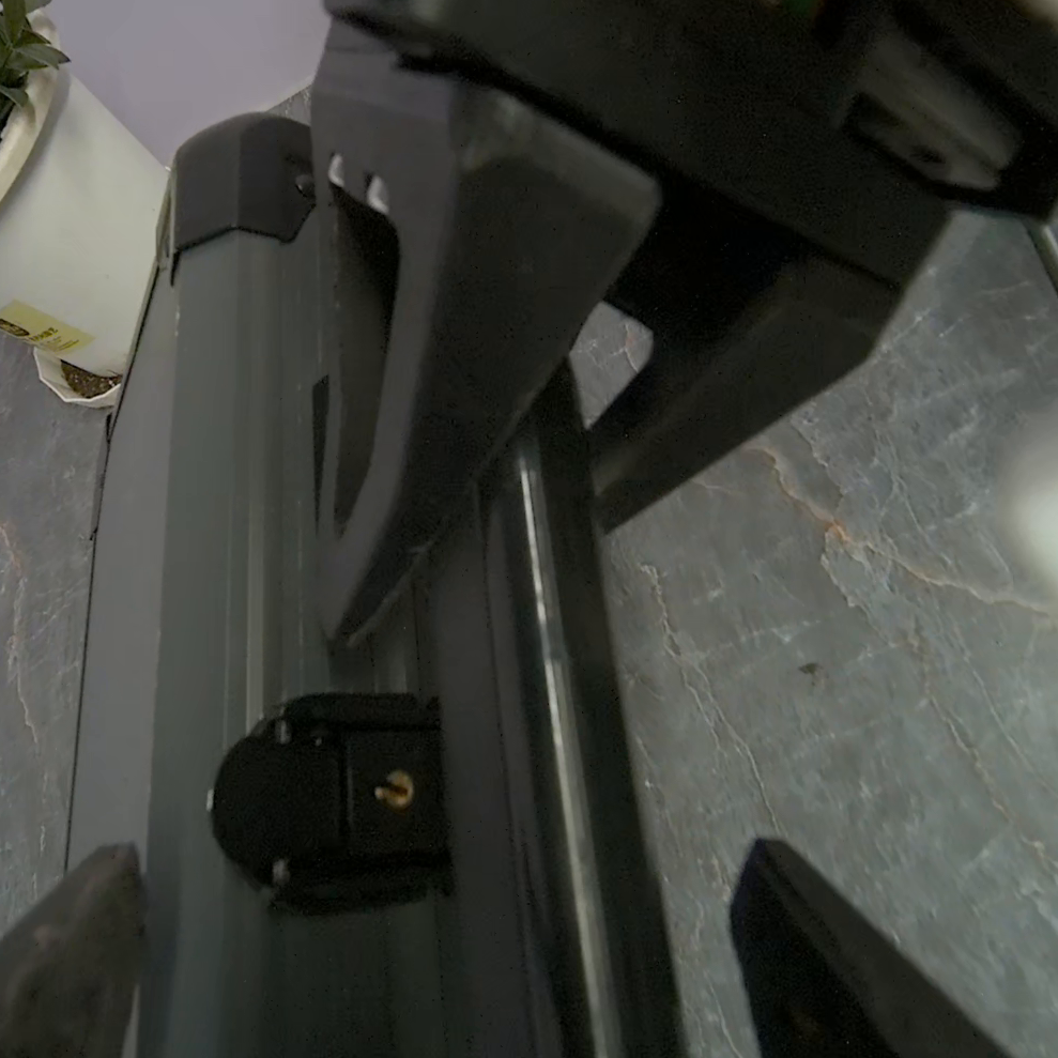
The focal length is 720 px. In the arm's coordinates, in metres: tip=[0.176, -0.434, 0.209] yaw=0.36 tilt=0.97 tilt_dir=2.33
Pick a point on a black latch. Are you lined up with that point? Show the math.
Black latch: at (332, 800)
Where the gripper would land if lowered straight down: (423, 883)
Offset right in the picture ≈ -0.008 m
Offset up in the picture ≈ 0.009 m
Picture right, in the arm's axes = (cos(yaw), sin(yaw)) = (cos(0.36), sin(0.36)) = (0.936, 0.352)
Picture up, in the arm's axes = (-sin(yaw), cos(yaw)) = (-0.352, 0.936)
Move = offset right × picture right + offset up × picture up = -0.008 × (0.936, 0.352) + 0.009 × (-0.352, 0.936) = (-0.011, 0.006) m
Target = tip + move = (0.176, -0.434) + (-0.011, 0.006) = (0.165, -0.428) m
Distance to move = √((-0.011)² + 0.006²) = 0.013 m
Lined up (within 0.02 m)? 0.013 < 0.02, so yes
